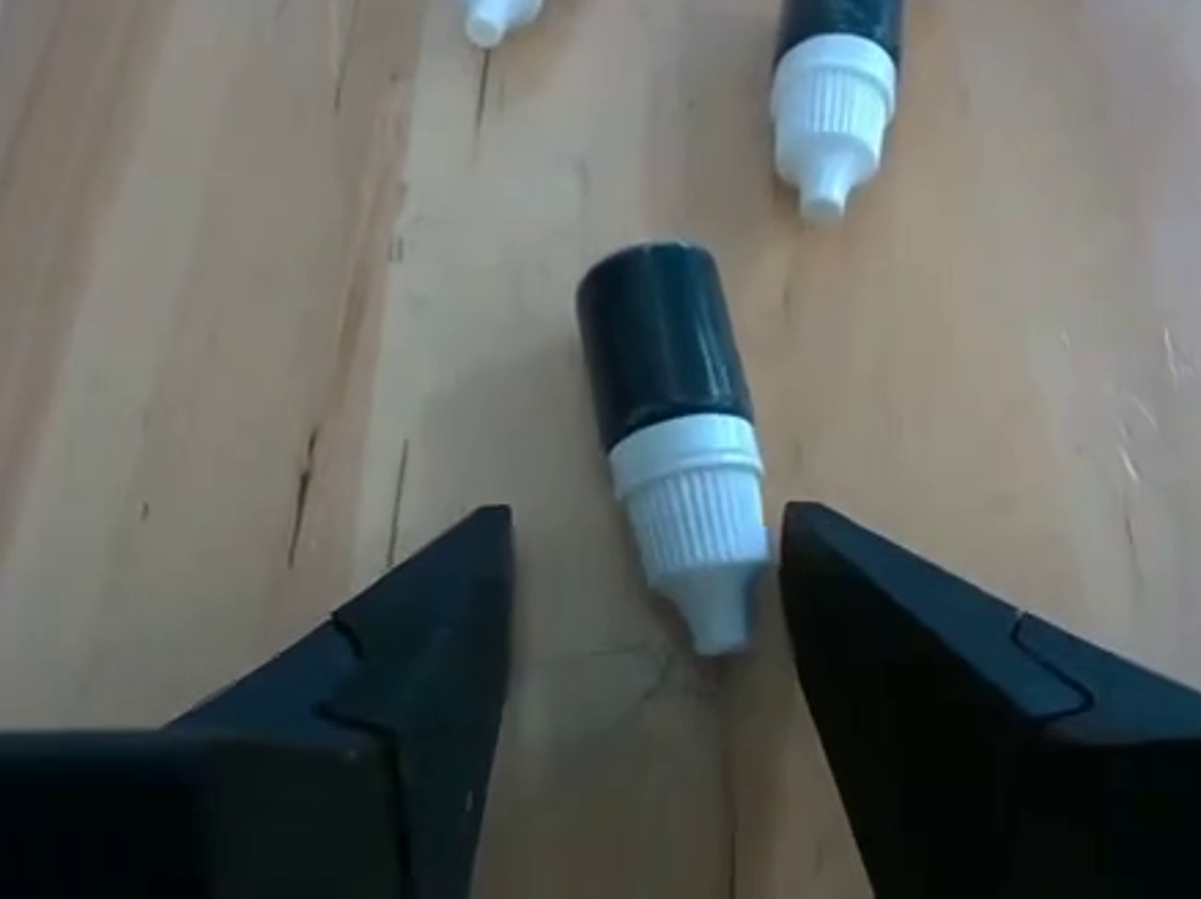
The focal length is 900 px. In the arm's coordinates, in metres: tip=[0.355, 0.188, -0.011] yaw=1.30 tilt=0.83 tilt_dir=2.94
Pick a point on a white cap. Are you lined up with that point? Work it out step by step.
White cap: pixel (692, 494)
Spot straight below the gripper: (668, 553)
Error right in the picture ~ 0.002 m
Error up in the picture ~ 0.003 m
Picture right, in the arm's axes = (cos(yaw), sin(yaw)) = (cos(1.30), sin(1.30)) = (0.267, 0.964)
Picture up, in the arm's axes = (-sin(yaw), cos(yaw)) = (-0.964, 0.267)
Move = error right * picture right + error up * picture up = 0.002 * (0.267, 0.964) + 0.003 * (-0.964, 0.267) = (-0.002, 0.003) m
New position = tip + move = (0.355, 0.188) + (-0.002, 0.003) = (0.353, 0.191) m
Length of the move = sqrt((-0.002)**2 + 0.003**2) = 0.004 m
Lined up (within 0.02 m)? 0.004 < 0.02, so yes
